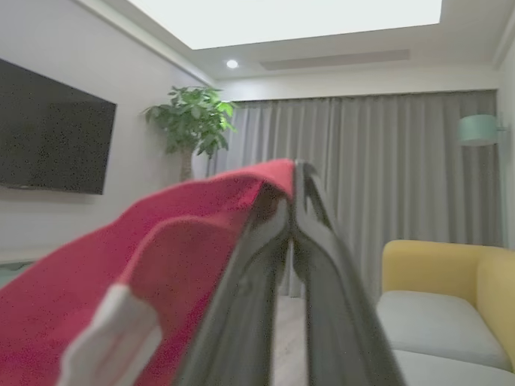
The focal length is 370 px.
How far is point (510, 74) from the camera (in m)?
2.92
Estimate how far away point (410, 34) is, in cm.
307.6
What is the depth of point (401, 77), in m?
3.66
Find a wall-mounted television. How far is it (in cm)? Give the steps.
Location: (11, 129)
Edges: (0, 184), (26, 69)
Size in pixels = sqrt((26 - 0)^2 + (184 - 69)^2) = 118 px
Real size: about 68.3 cm
Distance from the camera = focal length * real size / size in pixels = 370 * 68.3 / 118 = 214.2 cm
